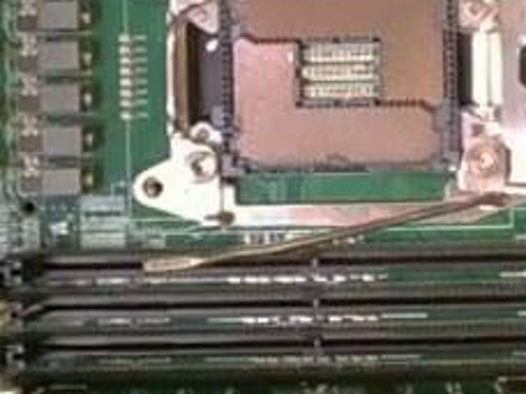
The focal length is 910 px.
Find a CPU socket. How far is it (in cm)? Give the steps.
Location: (314, 70)
Edges: (169, 76), (517, 68)
Span in pixels = √((517 − 169)² + (76 − 68)²) = 348 px
Actual span ≈ 8.6 cm
Depth = focal length × actual span / span in pixels = 910 × 8.6 / 348 = 22.5 cm
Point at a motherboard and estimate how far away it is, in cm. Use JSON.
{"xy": [222, 139], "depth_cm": 22.9}
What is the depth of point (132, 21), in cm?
23.1
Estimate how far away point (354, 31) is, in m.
0.229
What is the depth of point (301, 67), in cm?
23.0
